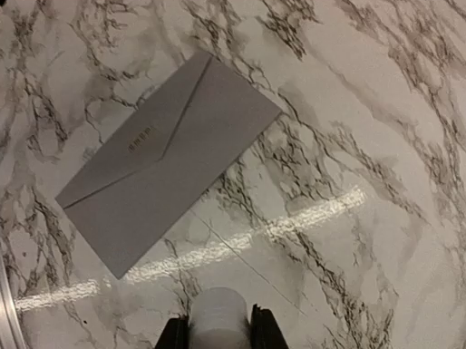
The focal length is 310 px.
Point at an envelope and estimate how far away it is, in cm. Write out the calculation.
Pixel: (197, 124)
Endpoints: (85, 239), (241, 78)
Apparent span = √((241 − 85)² + (239 − 78)²) = 224 px
Physical span ≈ 21.9 cm
Depth = focal length × physical span ÷ apparent span = 310 × 21.9 ÷ 224 = 30.3 cm
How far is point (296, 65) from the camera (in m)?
0.29
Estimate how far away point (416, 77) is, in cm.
26.9
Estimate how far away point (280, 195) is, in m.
0.27
